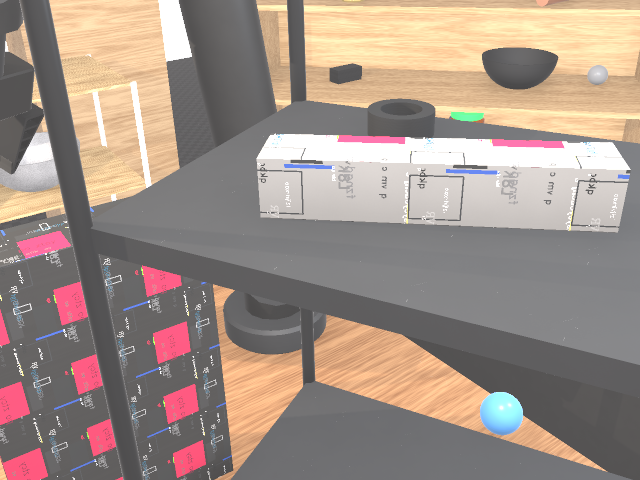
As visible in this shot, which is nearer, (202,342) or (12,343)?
(12,343)

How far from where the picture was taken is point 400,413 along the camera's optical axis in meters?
0.718

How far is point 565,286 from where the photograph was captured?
0.338 metres

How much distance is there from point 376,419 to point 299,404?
0.083 m

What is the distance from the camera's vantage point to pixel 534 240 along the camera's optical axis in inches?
14.96

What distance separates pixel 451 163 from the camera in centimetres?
37.9

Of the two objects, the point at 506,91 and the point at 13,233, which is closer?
the point at 13,233

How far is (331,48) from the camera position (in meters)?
1.692

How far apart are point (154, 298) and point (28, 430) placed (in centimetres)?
13.6

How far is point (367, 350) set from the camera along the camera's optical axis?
83.9 cm

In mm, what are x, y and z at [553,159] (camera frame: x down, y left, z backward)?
(-44, -128, -380)

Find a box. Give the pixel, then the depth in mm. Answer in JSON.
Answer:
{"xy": [443, 181], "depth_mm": 384}

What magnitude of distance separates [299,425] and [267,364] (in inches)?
5.05

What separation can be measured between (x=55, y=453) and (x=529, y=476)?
1.363ft

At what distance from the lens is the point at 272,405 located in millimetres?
757

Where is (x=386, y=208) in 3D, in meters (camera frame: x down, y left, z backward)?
(-0.018, -0.038, -0.396)

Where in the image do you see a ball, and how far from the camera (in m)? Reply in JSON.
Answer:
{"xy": [501, 413], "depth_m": 0.688}

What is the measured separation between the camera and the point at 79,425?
0.555m

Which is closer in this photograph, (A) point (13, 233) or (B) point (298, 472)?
(A) point (13, 233)
